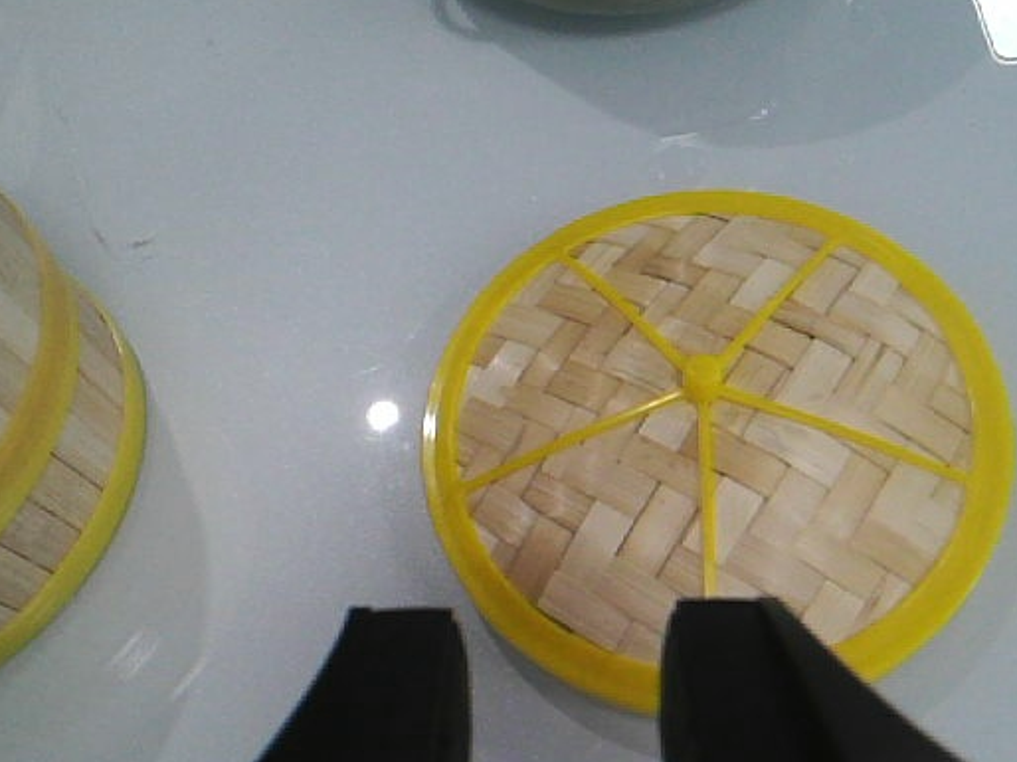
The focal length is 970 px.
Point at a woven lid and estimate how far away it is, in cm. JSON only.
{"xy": [715, 392], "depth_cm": 34.9}
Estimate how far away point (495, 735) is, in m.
0.343
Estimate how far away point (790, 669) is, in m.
0.093
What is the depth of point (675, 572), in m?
0.332
